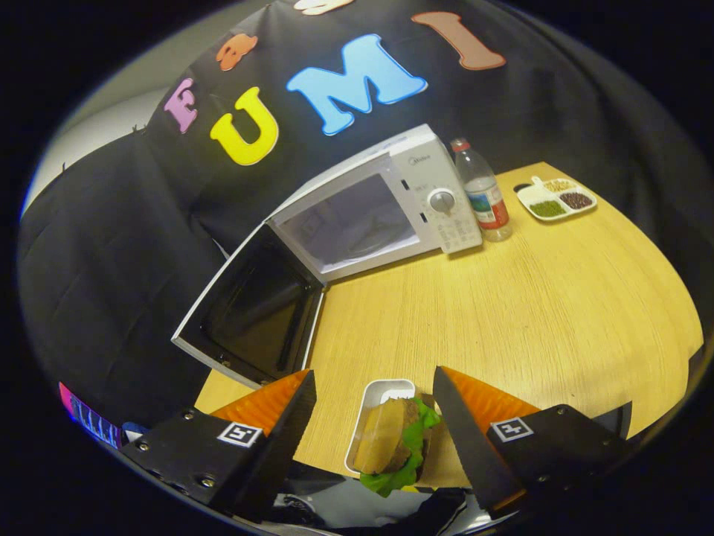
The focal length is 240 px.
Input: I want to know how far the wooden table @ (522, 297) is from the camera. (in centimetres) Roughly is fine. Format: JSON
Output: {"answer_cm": 28}
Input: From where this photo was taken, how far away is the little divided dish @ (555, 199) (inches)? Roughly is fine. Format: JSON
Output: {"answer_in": 14}
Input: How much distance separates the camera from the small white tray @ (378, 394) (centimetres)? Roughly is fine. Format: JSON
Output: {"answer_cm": 26}
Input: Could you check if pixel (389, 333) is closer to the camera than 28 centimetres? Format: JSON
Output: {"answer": false}
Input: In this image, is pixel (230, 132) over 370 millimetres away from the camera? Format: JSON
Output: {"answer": true}
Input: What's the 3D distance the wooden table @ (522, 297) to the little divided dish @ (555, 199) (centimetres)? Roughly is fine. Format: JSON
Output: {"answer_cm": 28}
